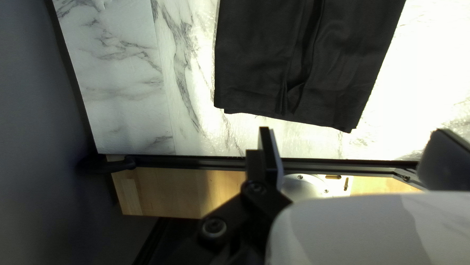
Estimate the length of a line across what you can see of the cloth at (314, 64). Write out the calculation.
Actual span: about 23.8 cm
Edge pixels: (215, 63), (380, 66)
Span in pixels = sqrt((380 - 215)^2 + (66 - 63)^2) = 165 px
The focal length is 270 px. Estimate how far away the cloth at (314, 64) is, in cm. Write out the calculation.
Depth = focal length * actual span / span in pixels = 270 * 23.8 / 165 = 38.9 cm
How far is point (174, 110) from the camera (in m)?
0.465
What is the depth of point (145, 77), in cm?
44.5
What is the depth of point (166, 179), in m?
0.543
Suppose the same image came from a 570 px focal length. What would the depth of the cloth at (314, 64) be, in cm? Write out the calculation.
Depth = focal length * actual span / span in pixels = 570 * 23.8 / 165 = 82.2 cm
